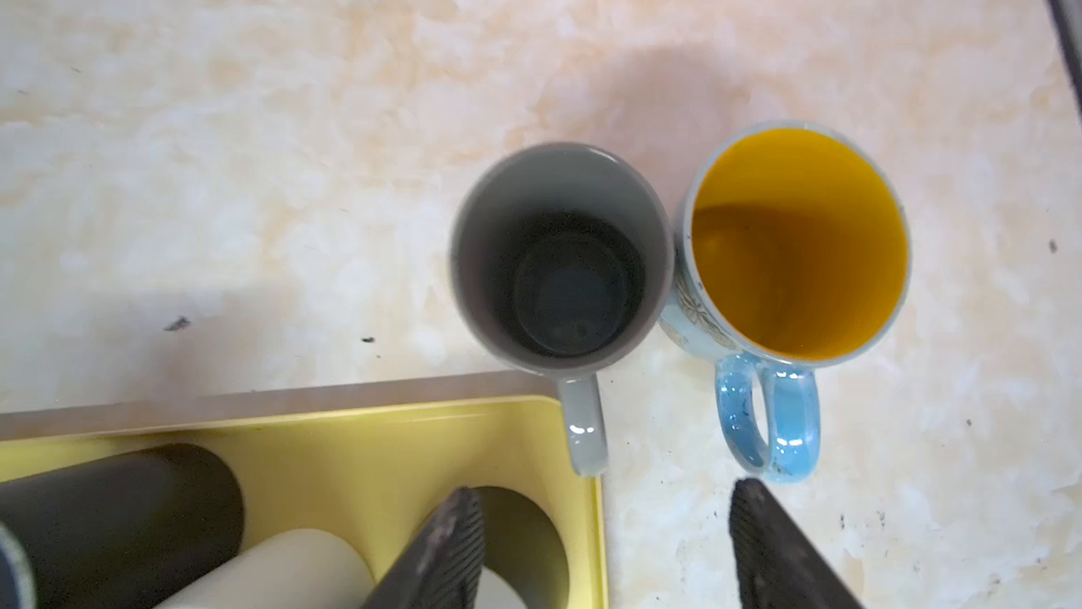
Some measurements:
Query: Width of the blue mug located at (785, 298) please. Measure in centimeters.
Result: 8 cm
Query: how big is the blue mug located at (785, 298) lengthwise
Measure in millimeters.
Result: I'd guess 132 mm.
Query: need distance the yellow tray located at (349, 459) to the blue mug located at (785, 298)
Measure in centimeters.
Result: ~25 cm
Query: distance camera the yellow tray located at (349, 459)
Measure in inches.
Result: Depth: 10 in.
